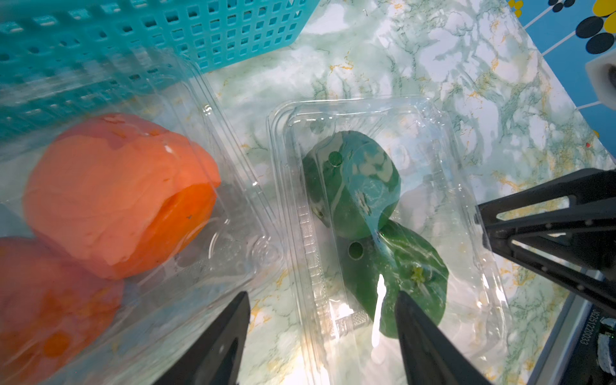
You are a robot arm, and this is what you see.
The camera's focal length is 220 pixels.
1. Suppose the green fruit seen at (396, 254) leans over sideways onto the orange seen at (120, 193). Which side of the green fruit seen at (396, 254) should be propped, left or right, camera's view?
left
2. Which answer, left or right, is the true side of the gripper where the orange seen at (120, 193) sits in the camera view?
left
